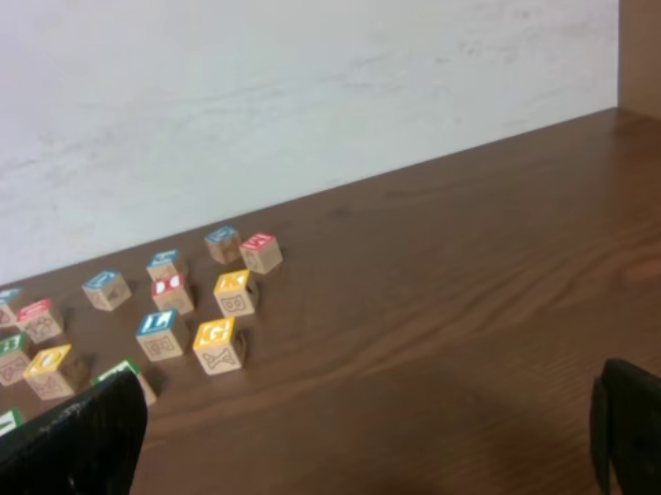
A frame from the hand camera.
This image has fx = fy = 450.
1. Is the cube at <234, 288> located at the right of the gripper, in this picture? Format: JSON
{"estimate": false}
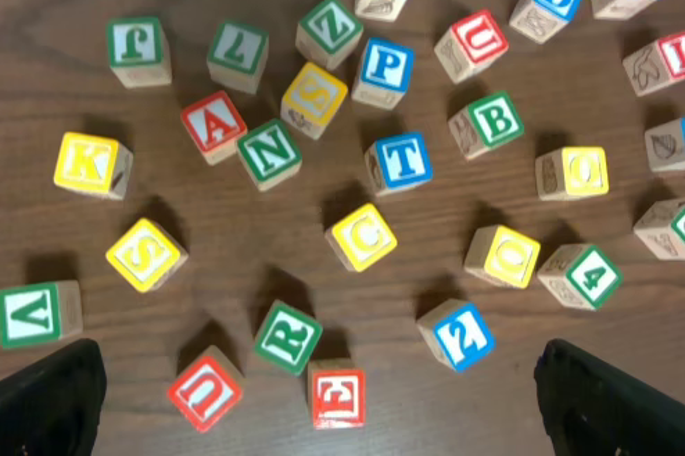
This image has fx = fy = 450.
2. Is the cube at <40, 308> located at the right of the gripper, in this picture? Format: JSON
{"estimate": false}
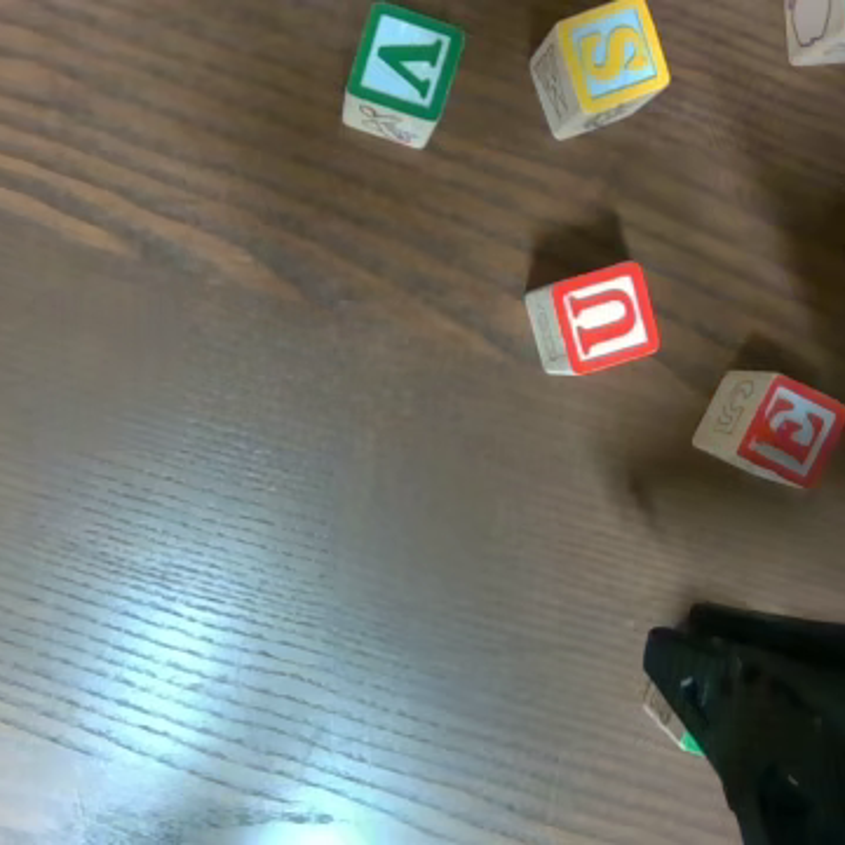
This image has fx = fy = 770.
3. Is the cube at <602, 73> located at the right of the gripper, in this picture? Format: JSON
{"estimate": true}
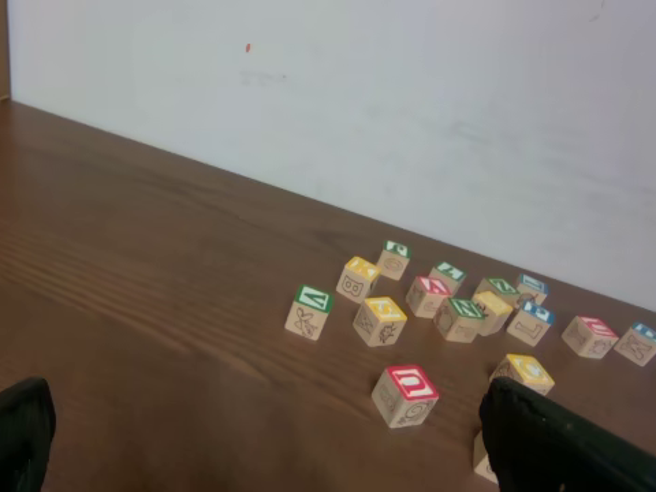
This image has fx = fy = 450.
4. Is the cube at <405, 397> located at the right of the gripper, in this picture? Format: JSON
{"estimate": true}
